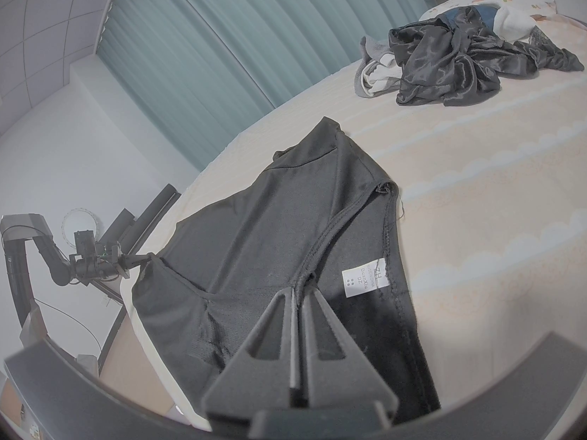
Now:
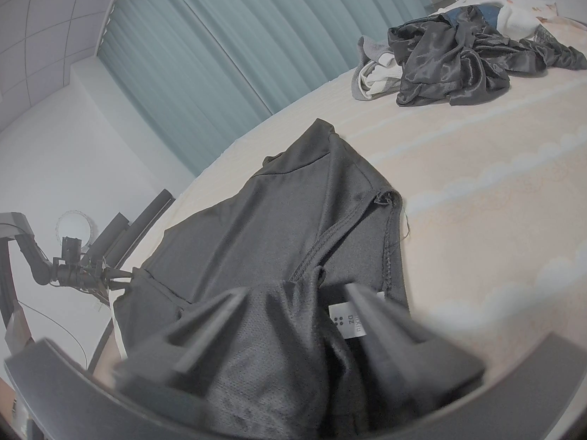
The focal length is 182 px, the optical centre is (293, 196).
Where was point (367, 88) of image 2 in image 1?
[369, 86]
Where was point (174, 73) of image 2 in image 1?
[175, 68]
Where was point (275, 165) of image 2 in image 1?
[286, 160]
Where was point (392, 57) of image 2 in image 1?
[392, 57]
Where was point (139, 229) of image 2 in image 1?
[145, 223]
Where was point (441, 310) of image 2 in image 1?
[428, 271]
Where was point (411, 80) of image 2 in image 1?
[410, 81]
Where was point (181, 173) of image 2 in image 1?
[185, 167]
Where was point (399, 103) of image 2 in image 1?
[398, 102]
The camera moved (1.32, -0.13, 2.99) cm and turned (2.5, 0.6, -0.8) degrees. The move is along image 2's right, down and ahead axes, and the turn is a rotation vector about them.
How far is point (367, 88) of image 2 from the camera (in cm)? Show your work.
Match in image 1: (369, 86)
Lens distortion: too large to triangulate
Depth ~ 33.0 cm
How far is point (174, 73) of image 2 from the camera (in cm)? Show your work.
Match in image 1: (175, 68)
Lens distortion: too large to triangulate
Depth ~ 150.9 cm
